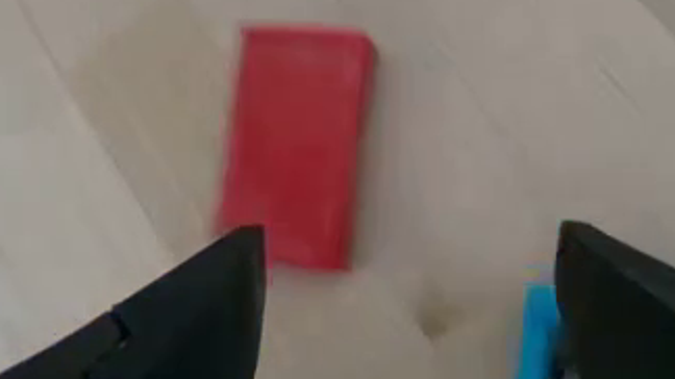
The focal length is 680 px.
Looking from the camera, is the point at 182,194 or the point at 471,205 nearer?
the point at 471,205

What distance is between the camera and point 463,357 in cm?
17.0

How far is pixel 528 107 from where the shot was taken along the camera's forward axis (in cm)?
17.1

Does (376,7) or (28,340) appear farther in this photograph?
(28,340)

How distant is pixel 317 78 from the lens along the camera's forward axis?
171 millimetres

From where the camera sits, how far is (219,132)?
19.5cm

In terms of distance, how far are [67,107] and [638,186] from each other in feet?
0.54

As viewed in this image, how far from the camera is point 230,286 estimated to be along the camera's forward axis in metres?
0.09

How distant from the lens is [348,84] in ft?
0.55

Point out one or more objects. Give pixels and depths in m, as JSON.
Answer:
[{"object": "red block", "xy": [298, 144], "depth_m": 0.170}]

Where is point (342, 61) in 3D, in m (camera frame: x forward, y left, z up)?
(0.170, -0.001, 0.033)

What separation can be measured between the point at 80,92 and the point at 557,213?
14.5 centimetres

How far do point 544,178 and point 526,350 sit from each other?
0.139 ft

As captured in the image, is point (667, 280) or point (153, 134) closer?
point (667, 280)

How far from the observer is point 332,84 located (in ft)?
0.56

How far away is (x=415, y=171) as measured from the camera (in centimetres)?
17.8

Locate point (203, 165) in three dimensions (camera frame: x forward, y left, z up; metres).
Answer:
(0.195, 0.038, 0.007)

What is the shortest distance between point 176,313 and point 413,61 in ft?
0.40
